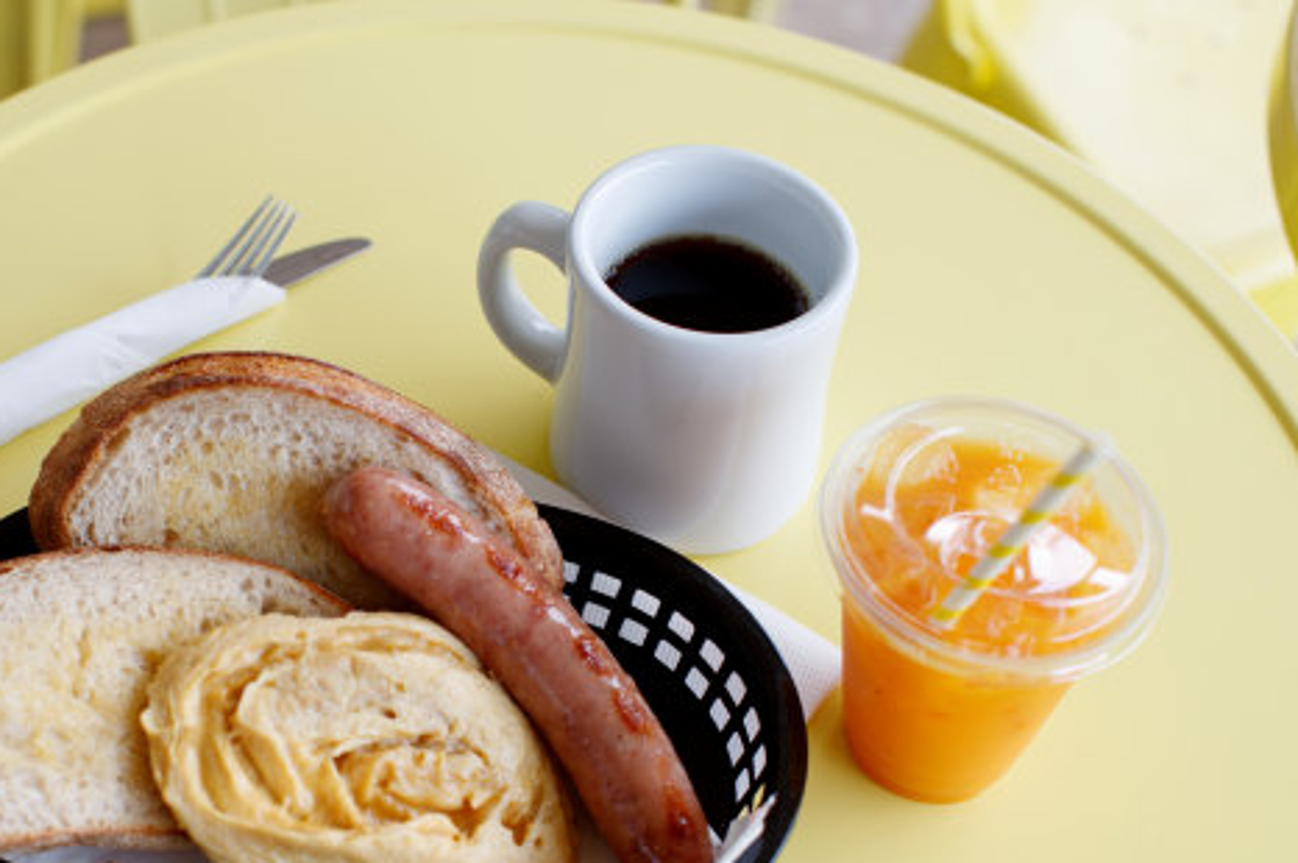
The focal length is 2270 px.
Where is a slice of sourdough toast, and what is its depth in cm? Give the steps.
Location: (263, 466)
Edges: (45, 460), (530, 499)
Size in pixels = √((530 - 45)² + (499 - 460)²) = 487 px
Actual size ≈ 12.9 cm
Depth = focal length · actual size / size in pixels = 2270 · 12.9 / 487 = 60.1 cm
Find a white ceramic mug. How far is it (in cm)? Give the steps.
Location: (669, 379)
Edges: (650, 151), (711, 552)
Size in pixels = √((711 - 650)² + (552 - 151)²) = 406 px
Actual size ≈ 11.2 cm
Depth = focal length · actual size / size in pixels = 2270 · 11.2 / 406 = 62.6 cm
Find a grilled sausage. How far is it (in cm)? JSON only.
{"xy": [536, 669], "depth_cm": 56.4}
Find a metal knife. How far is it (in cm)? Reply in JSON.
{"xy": [51, 382], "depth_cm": 65.9}
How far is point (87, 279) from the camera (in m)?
0.708
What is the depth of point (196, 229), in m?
0.725
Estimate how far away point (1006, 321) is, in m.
0.708
